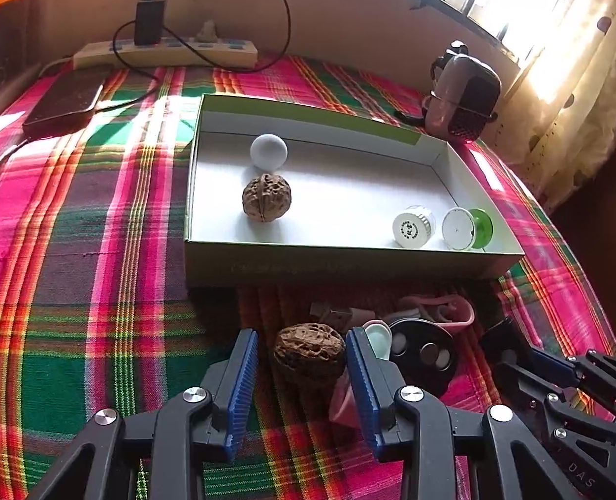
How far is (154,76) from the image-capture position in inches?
11.25

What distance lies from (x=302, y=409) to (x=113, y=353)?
0.089 m

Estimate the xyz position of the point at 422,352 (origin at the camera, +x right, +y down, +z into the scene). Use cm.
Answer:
(5.6, 5.0, 13.5)

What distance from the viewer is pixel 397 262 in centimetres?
15.8

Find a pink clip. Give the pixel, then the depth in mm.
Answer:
(441, 309), 164 mm

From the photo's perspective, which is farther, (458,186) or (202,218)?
(458,186)

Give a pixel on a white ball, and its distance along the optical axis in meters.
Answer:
(269, 151), 0.199 meters

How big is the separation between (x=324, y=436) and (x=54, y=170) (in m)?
0.241

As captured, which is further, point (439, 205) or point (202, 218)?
point (439, 205)

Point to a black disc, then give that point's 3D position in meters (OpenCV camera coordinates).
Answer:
(423, 358), at (0.057, 0.053, 0.134)

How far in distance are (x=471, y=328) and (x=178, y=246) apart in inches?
7.56

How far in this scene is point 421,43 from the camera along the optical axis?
0.482 m

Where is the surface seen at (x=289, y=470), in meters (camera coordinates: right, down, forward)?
(-0.007, 0.091, 0.102)

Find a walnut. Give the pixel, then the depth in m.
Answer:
[309, 354], 0.113 m

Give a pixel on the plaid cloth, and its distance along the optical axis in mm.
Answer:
(55, 294), 113 mm

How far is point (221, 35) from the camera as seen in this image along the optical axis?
39.7cm

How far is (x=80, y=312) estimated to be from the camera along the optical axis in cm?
11.3

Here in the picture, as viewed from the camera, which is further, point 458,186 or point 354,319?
point 458,186

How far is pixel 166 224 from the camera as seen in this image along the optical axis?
161mm

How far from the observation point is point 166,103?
0.243 metres

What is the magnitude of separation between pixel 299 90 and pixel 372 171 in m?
0.169

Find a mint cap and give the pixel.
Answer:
[377,336]

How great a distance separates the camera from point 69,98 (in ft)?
0.644
